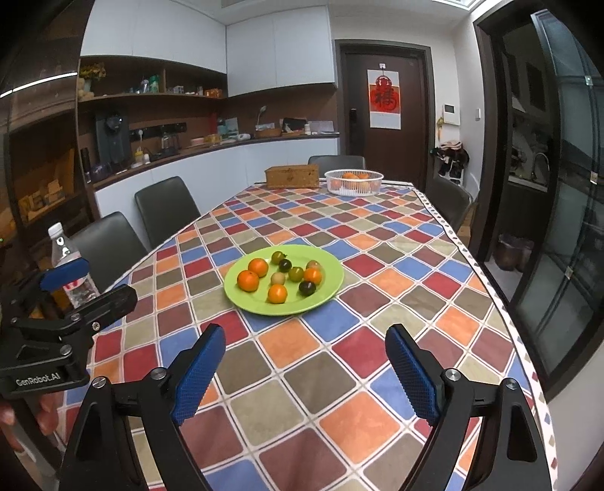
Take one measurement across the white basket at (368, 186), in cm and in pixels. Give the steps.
True size ~ 23.1 cm
Edge pixels: (326, 183), (381, 183)
Apparent size = 381 - 326 = 55 px
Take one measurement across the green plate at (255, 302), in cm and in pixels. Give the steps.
True size ~ 21.8 cm
Edge pixels: (224, 280), (342, 280)
Apparent size = 342 - 224 = 118 px
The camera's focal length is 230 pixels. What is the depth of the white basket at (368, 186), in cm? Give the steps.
Distance = focal length * true size / apparent size = 230 * 23.1 / 55 = 96.6 cm
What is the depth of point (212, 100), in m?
1.76
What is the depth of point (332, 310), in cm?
36.7
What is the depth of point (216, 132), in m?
2.16
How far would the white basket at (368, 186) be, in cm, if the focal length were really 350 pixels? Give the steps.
Distance = focal length * true size / apparent size = 350 * 23.1 / 55 = 147.0 cm
